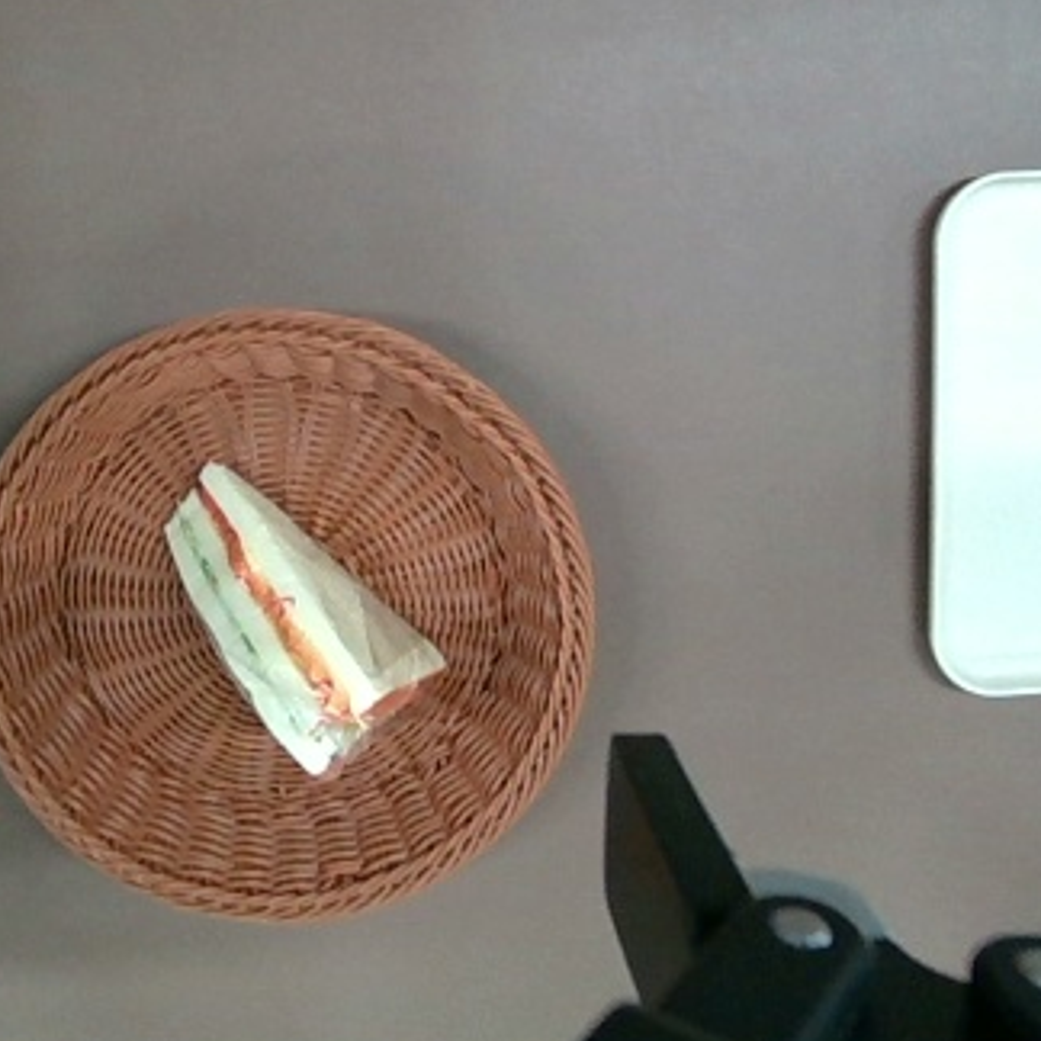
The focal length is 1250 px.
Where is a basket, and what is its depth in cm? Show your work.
Location: (91, 753)
Edges: (276, 313), (276, 920)
Span in the image = 920 - 313 = 607 px
True span ≈ 29.4 cm
Distance from the camera = focal length × true span / span in the image = 1250 × 29.4 / 607 = 60.5 cm
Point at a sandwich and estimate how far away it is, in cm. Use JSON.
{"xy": [293, 624], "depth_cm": 52.9}
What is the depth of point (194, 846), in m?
0.612
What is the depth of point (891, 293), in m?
0.619
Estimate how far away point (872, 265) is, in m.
0.618
